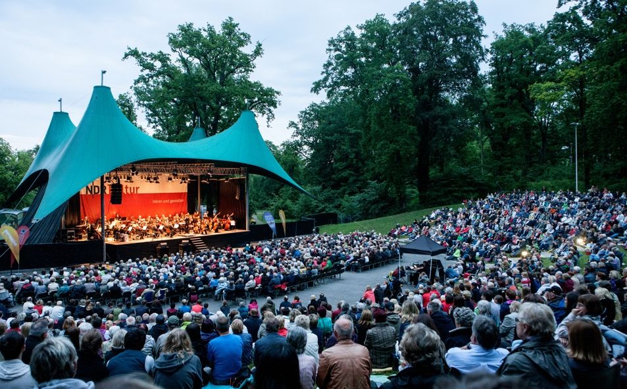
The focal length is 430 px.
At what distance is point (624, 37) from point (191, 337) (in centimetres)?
2537

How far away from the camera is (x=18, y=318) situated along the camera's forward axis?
7.43 meters

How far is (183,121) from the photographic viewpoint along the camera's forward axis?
3484 cm

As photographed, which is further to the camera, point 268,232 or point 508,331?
point 268,232

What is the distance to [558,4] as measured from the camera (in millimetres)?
28422

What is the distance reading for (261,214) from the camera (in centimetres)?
4750

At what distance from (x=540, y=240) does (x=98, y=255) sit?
18813mm

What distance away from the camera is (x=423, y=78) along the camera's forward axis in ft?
104

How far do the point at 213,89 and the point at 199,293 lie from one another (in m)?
22.0

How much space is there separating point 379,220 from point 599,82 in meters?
15.8

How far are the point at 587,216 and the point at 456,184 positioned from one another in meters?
15.6

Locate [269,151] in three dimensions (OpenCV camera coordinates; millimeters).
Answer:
(-2730, -2649, 26594)

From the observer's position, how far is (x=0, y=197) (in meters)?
36.0

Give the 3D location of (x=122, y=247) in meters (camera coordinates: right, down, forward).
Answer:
(-8.81, 2.46, 19.83)

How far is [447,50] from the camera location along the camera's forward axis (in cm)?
3152

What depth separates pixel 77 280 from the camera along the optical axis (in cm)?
1216

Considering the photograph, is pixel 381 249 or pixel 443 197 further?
pixel 443 197

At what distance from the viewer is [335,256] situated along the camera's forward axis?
16.4 meters

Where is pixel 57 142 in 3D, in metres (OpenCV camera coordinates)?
(-14.90, -3.03, 25.00)

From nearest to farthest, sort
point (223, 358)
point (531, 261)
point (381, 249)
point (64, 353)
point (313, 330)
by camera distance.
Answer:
1. point (64, 353)
2. point (223, 358)
3. point (313, 330)
4. point (531, 261)
5. point (381, 249)

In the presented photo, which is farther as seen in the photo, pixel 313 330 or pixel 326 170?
pixel 326 170

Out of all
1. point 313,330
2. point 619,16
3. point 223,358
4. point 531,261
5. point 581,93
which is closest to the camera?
point 223,358

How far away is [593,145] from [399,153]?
40.8ft
